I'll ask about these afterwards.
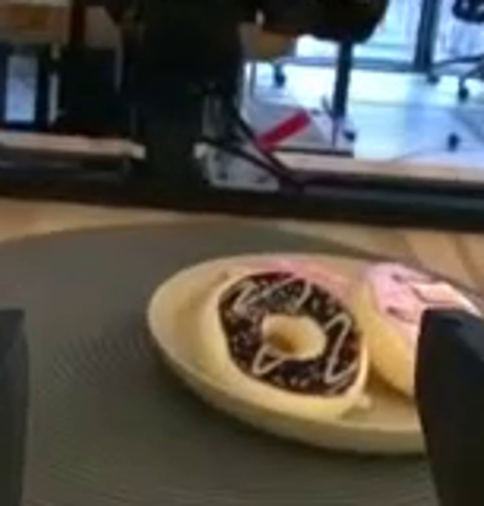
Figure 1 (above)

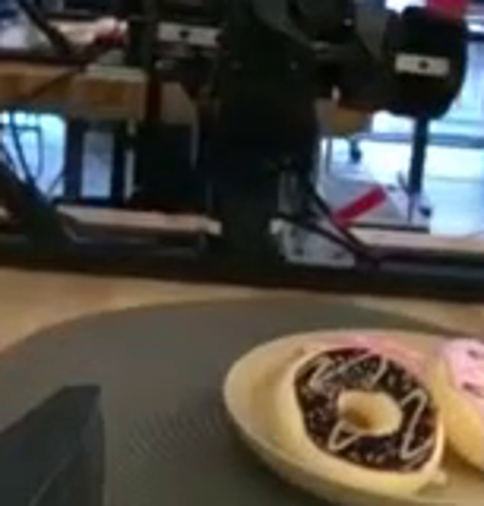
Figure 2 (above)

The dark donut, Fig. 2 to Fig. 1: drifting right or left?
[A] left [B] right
[A]
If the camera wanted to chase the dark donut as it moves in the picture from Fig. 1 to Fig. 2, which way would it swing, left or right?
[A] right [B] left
[A]
